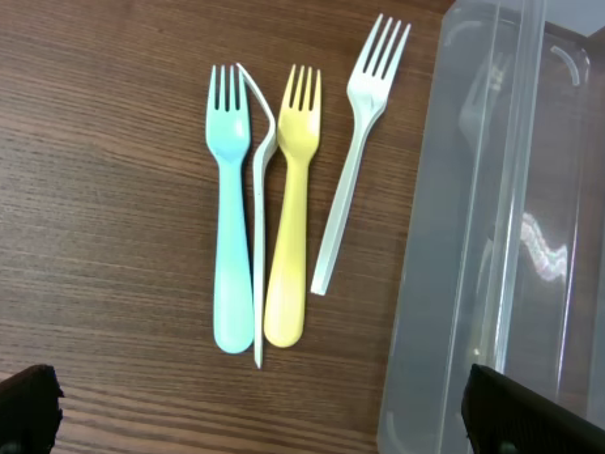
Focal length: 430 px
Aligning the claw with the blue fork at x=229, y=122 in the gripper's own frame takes 1.9 centimeters left and 2.5 centimeters up.
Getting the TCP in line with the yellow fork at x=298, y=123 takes 2.1 centimeters right and 2.2 centimeters up.
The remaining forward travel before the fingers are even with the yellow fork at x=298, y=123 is 18.2 centimeters.
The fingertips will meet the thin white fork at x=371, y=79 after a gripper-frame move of 6.7 centimeters right, 4.5 centimeters up and 20.6 centimeters forward.
